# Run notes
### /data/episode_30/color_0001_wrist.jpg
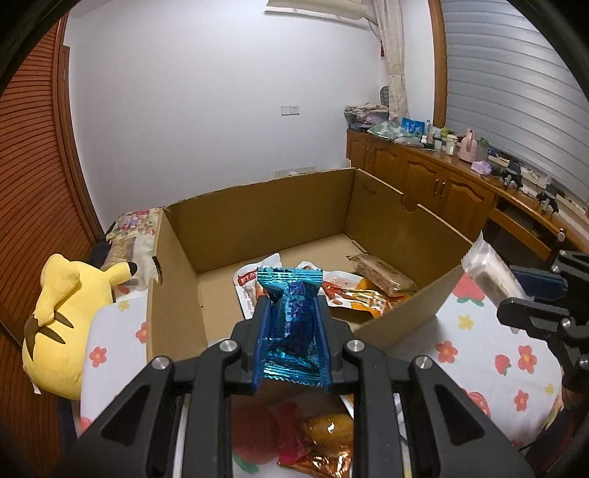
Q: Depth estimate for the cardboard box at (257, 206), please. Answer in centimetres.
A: 31.6
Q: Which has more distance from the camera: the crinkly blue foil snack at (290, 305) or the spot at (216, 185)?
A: spot at (216, 185)
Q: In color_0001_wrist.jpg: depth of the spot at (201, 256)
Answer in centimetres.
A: 31.9
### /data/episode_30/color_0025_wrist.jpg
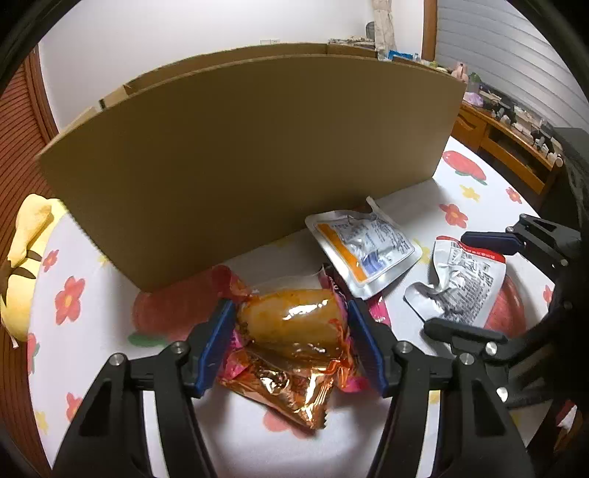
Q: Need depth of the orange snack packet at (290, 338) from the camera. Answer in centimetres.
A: 10.0
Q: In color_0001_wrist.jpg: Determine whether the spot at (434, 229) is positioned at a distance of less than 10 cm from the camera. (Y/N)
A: N
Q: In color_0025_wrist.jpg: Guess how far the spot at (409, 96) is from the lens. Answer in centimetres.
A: 11.0
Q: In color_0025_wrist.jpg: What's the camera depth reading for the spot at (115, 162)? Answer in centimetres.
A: 6.7
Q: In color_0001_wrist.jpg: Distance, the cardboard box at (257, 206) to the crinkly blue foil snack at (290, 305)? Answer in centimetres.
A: 22.5
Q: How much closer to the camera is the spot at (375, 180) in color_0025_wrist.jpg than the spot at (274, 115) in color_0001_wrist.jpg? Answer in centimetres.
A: 155.8
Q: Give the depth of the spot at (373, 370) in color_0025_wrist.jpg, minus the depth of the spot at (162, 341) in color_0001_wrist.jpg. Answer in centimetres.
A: -6.0
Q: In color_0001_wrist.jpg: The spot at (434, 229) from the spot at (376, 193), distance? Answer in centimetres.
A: 11.2
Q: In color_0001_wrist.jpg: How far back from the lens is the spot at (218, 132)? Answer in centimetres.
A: 164.6
